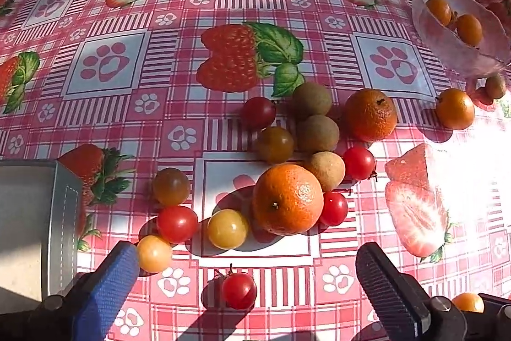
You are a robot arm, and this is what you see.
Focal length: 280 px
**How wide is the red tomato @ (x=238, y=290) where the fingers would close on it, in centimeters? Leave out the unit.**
2.0

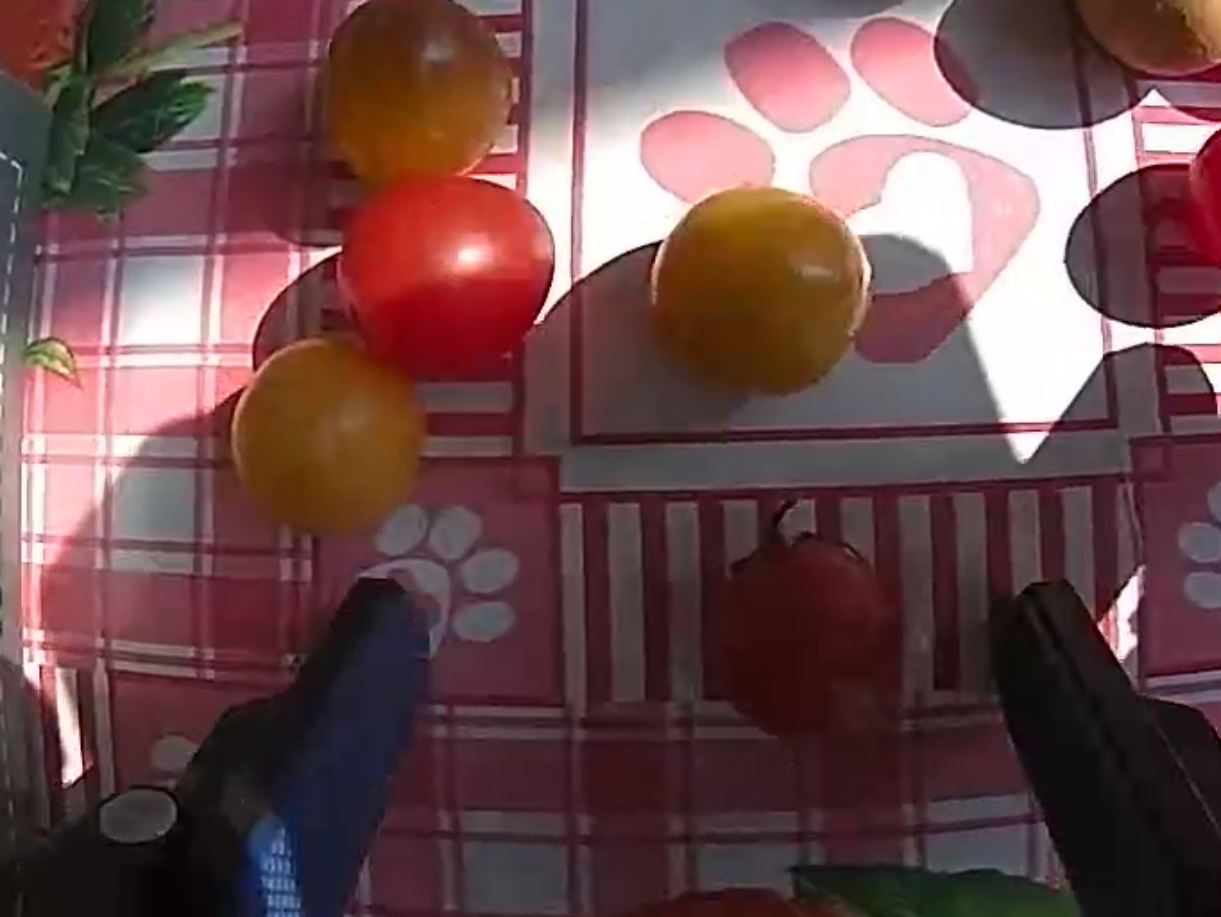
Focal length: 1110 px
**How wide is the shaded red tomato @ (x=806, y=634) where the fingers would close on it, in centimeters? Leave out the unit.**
2.2

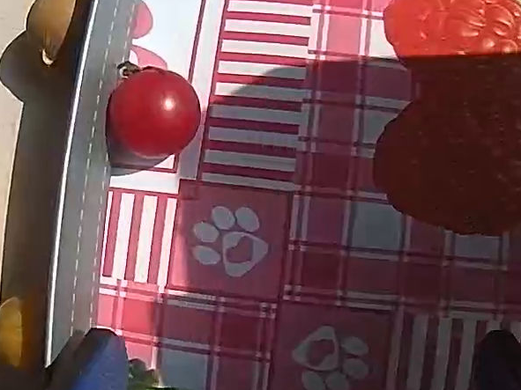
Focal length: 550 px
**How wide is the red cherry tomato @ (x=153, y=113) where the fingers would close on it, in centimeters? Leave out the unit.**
2.5

